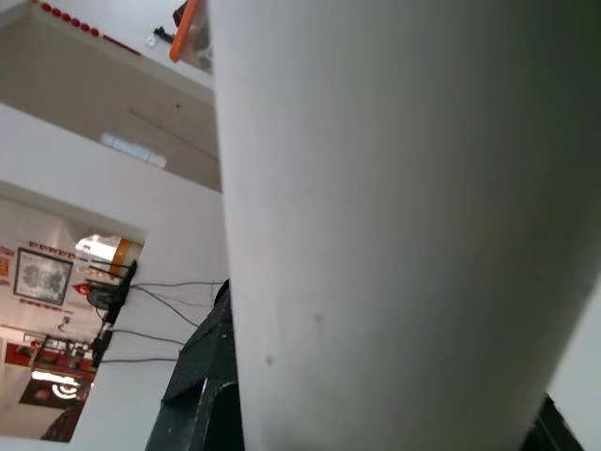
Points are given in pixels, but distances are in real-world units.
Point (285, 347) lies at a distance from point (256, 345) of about 0.007 m.
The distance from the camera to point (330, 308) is 0.058 m.
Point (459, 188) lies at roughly 0.052 m from the camera.
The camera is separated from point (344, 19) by 0.049 m.
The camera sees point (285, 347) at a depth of 0.062 m.
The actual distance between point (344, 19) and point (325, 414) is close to 0.058 m.
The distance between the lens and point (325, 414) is 0.061 m.
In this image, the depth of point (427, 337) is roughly 0.058 m.
